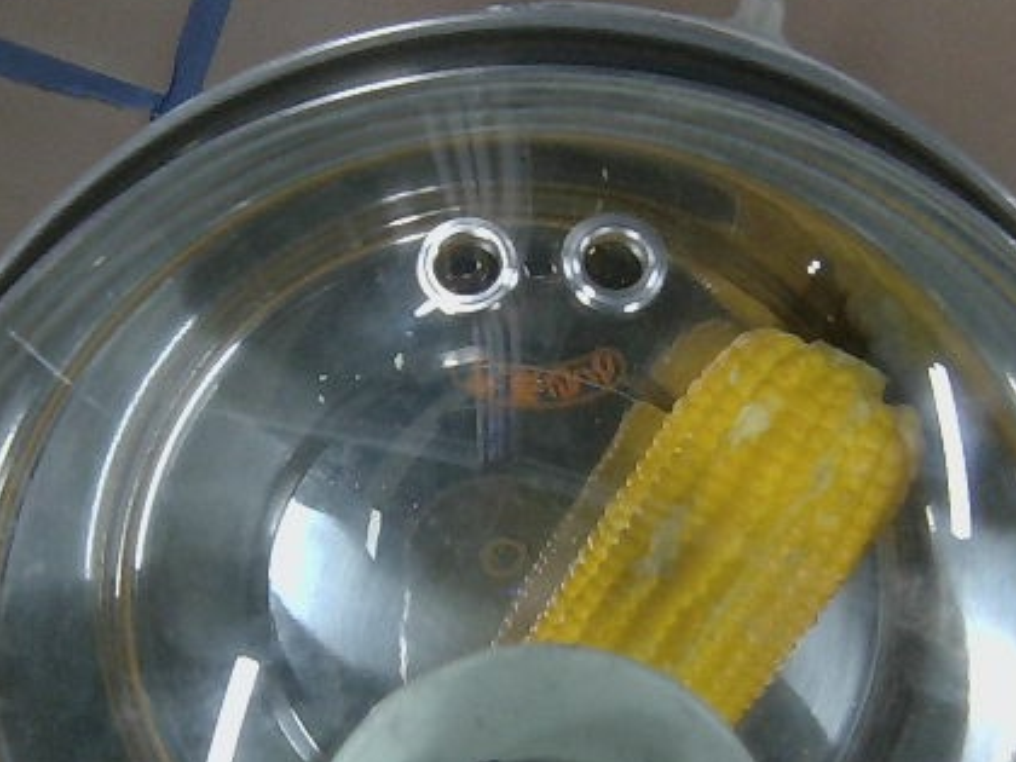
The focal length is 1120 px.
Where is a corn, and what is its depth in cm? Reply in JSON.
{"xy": [746, 506], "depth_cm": 23.4}
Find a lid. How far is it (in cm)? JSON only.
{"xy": [243, 458], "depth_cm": 25.2}
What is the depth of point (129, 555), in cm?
24.3
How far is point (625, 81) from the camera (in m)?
0.192
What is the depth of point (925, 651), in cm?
24.7
